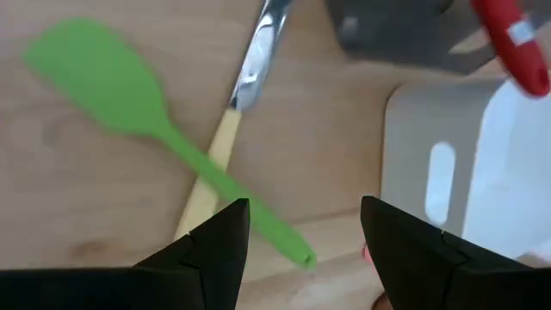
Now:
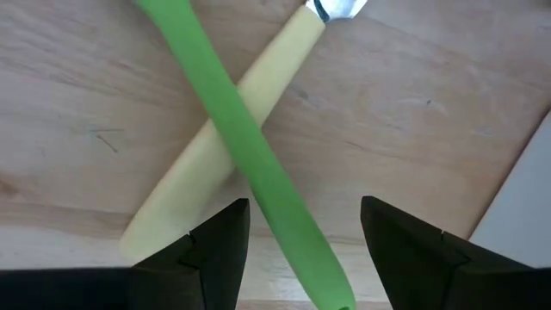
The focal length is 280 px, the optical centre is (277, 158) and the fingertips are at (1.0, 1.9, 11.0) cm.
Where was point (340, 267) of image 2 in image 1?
[301, 237]
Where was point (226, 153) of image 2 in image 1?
[214, 190]
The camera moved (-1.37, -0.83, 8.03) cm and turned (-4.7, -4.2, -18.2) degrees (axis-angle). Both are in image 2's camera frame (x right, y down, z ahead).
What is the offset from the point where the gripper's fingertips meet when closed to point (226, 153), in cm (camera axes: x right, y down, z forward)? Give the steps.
In image 1: (214, 190)
Lens distortion: small
With the camera's turn undone = (214, 190) rotated by (4.7, 4.2, 18.2) degrees = (232, 149)
Shift in x = 232 - 226 = 6 px, too small to triangulate
Estimated depth ≈ 9.2 cm
Right of the camera = (x - centre x) * depth / focal length = (226 - 277) * 9.2 / 280 = -1.7 cm
Down from the camera = (y - centre y) * depth / focal length = (153 - 158) * 9.2 / 280 = -0.2 cm
Offset = (right, down, depth) - fingertips = (-1.7, -0.2, 9.2) - (1.0, 1.9, 11.0) = (-2.7, -2.1, -1.8) cm
Between the fingers? no
